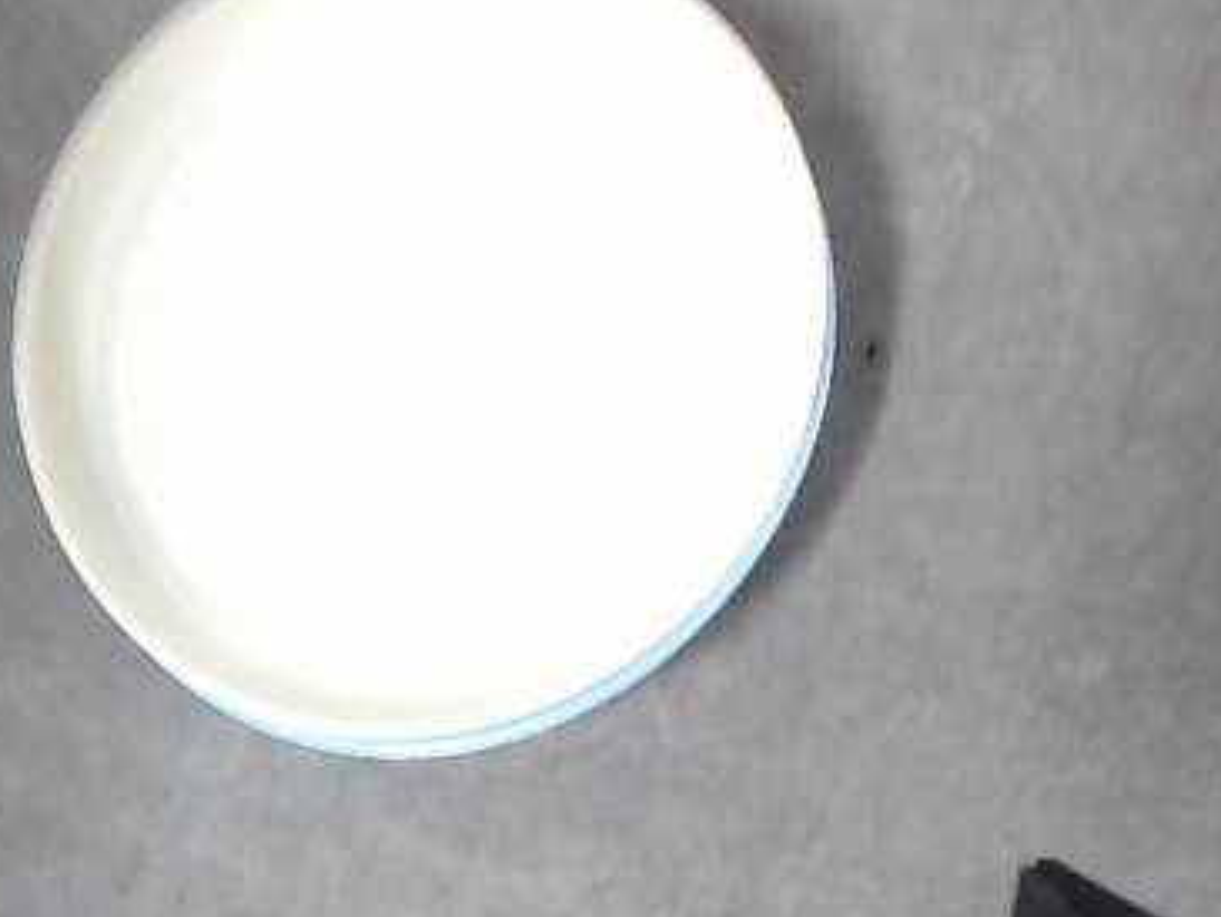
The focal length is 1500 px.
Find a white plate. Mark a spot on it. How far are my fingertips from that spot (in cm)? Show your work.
Where the fingertips would meet: pixel (470, 913), depth: about 12.3 cm
White plate: pixel (426, 296), depth: about 39.0 cm
Forward = object depth - fingertip depth = 39.0 - 12.3 = 26.7 cm
Right of the fingertips: about -0.9 cm
Down from the fingertips: about -9.6 cm
Total distance = sqrt(forward^2 + right^2 + down^2) = sqrt(26.7^2 + (-0.9)^2 + (-9.6)^2) = 28.4 cm
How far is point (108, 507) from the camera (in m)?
0.395
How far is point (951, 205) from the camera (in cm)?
35.7
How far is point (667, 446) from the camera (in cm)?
36.5
